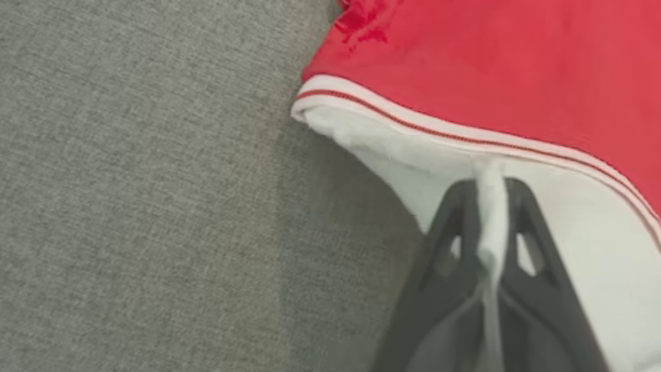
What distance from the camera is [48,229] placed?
0.187 metres

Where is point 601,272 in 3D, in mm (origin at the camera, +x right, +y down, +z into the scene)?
(74, 24, 158)

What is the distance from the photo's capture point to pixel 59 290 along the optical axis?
0.598 ft

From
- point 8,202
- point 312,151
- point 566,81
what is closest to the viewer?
point 8,202

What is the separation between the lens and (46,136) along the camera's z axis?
196 mm

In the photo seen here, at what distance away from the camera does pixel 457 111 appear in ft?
0.707

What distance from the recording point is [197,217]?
0.644 feet

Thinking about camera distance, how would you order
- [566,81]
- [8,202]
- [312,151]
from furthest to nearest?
[566,81] → [312,151] → [8,202]

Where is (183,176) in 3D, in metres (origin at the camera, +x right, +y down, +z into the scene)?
(-0.043, -0.003, 0.200)

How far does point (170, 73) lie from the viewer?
0.211 meters

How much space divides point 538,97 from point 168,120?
0.138m

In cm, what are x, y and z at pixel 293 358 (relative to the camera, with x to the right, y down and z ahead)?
(-1.0, 5.1, 18.8)

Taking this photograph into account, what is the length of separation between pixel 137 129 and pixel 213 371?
0.250ft

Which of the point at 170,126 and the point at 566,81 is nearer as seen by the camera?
the point at 170,126

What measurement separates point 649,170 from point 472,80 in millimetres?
91

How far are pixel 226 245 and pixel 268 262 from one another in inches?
0.53

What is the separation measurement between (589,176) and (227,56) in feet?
0.419

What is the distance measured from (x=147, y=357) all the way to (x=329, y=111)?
0.278 feet

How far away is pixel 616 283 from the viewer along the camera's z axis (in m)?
0.157

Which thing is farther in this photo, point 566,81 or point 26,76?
point 566,81

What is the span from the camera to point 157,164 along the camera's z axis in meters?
0.199

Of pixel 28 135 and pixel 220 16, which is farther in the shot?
pixel 220 16

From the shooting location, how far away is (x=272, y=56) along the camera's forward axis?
0.731 feet
